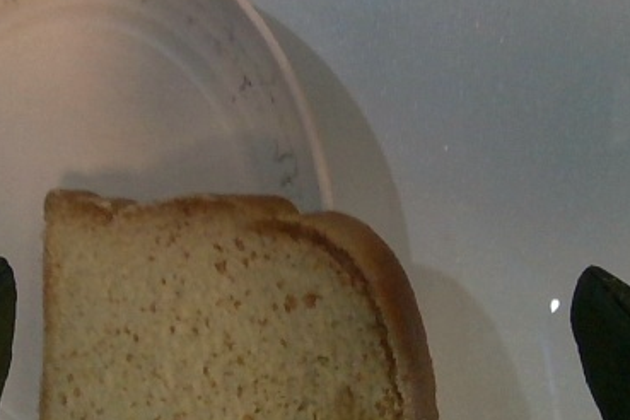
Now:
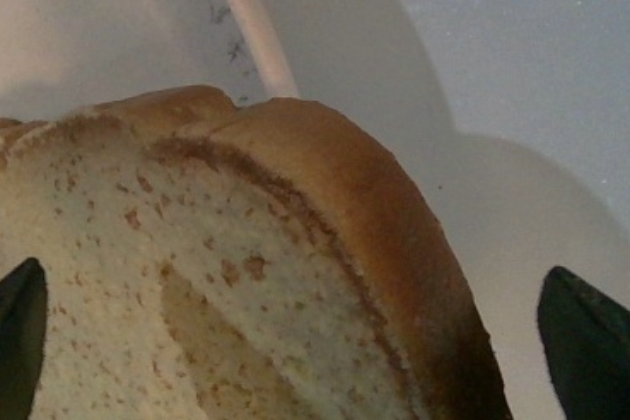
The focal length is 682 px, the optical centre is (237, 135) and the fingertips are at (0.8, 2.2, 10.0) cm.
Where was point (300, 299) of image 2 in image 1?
[337, 319]
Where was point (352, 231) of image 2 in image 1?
[377, 283]
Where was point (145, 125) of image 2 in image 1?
[251, 209]
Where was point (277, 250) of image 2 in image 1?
[329, 289]
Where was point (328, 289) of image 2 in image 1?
[357, 313]
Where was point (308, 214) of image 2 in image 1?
[354, 270]
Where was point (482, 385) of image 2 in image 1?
[429, 381]
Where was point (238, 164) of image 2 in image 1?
[316, 239]
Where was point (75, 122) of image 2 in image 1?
[193, 200]
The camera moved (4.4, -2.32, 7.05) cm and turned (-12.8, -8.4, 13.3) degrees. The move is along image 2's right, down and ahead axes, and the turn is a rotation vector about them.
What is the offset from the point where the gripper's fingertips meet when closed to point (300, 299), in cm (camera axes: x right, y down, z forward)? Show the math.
In image 1: (337, 319)
Lens distortion: small
Corrected for the turn = (337, 319) rotated by (12.8, 8.4, -13.3) degrees = (460, 128)
Disparity in y = 128 - 299 = -171 px
Pixels from centre = 128 - 135 = -7 px
Depth = (focal length * move down - pixels from centre * move ahead) / disparity = (682 * (-2.32) - (-7) * 7.05) / (-171) = (-1582.24 - (-49.35)) / (-171) = -1532.89 / (-171) = 9.0 cm
Right of the camera = (x - centre x) * depth / focal length = (300 - 237) * 9.0 / 682 = 0.8 cm
Down from the camera = (y - centre y) * depth / focal length = (299 - 135) * 9.0 / 682 = 2.2 cm
From the fingertips = (right, down, depth) - fingertips = (0.8, 2.2, 9.0) - (0.8, 2.2, 10.0) = (0.0, 0.0, -1.0) cm
Would closing now pinch that exact spot? yes
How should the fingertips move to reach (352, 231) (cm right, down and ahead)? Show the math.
In image 1: (377, 283)
Lens distortion: small
Corrected for the turn = (377, 283) rotated by (12.8, 8.4, -13.3) degrees = (495, 84)
Disparity in y = 84 - 231 = -147 px
Pixels from centre = 84 - 135 = -51 px
Depth = (focal length * move down - pixels from centre * move ahead) / disparity = (682 * (-2.32) - (-51) * 7.05) / (-147) = (-1582.24 - (-359.55)) / (-147) = -1222.69 / (-147) = 8.3 cm
Right of the camera = (x - centre x) * depth / focal length = (352 - 237) * 8.3 / 682 = 1.4 cm
Down from the camera = (y - centre y) * depth / focal length = (231 - 135) * 8.3 / 682 = 1.2 cm
From the fingertips = (right, down, depth) - fingertips = (1.4, 1.2, 8.3) - (0.8, 2.2, 10.0) = (0.6, -1.0, -1.7) cm
Would closing now pinch that exact spot? no
